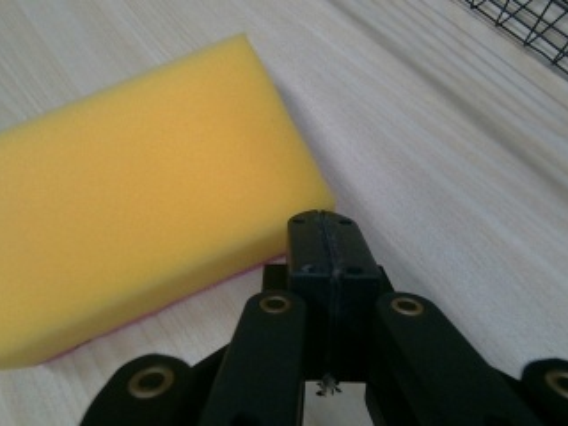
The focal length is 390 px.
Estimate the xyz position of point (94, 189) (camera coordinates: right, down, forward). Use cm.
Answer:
(-5.6, -0.7, 11.3)

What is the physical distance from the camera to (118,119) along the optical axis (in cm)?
12.0

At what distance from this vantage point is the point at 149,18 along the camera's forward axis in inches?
6.85

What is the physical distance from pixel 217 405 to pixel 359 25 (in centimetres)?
15.7

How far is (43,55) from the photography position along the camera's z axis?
0.173 metres

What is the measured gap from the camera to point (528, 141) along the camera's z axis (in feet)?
0.450

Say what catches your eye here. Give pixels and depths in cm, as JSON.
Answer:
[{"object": "sponge", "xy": [118, 187], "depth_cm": 11.2}]

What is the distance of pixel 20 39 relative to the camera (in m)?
0.178

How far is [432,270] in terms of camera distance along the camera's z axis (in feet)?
0.415

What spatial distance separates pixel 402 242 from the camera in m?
0.130

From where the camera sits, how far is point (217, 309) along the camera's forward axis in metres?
0.129

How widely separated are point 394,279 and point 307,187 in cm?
4.5

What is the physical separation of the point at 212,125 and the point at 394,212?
0.223 feet

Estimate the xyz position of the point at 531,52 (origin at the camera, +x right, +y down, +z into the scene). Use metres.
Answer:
(0.095, -0.062, 0.148)

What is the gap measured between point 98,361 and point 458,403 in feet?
0.388

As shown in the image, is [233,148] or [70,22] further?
[70,22]

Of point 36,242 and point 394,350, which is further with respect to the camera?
point 36,242

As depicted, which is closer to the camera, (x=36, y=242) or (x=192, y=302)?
(x=36, y=242)
